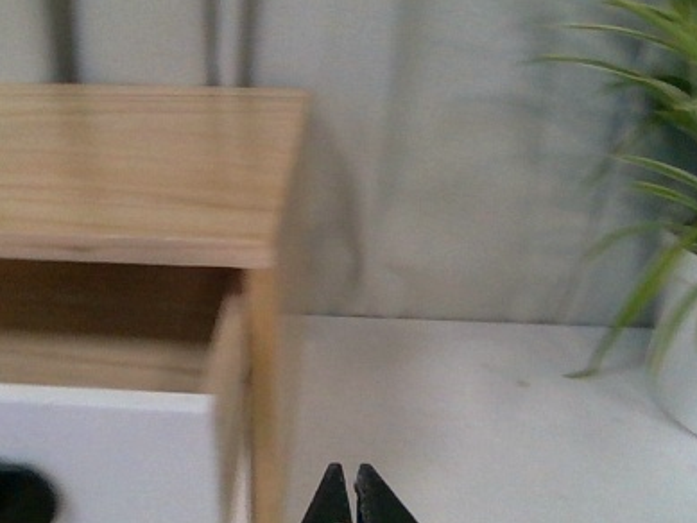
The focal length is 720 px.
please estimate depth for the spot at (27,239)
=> 28.4 cm
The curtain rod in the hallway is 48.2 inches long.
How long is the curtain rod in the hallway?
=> The curtain rod in the hallway is 48.2 inches long.
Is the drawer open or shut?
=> The drawer is open.
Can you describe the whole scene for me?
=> A light wooden cabinet stands on the left, with its white-fronted drawer pulled out. On the right, a plant with long green leaves sits in a white pot on a pale surface. A greyish backdrop runs behind them, and the two dark tips of my gripper show at the bottom edge.
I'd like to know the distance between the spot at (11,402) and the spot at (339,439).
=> 32.3 cm
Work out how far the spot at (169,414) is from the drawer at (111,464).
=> 2.9 cm
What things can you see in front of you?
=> I can see a wooden cabinet with a white-fronted drawer, a green plant in a white pot, a pale surface, a greyish backdrop and the dark tips of my gripper.
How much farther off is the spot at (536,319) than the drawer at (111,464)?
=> 43.9 cm
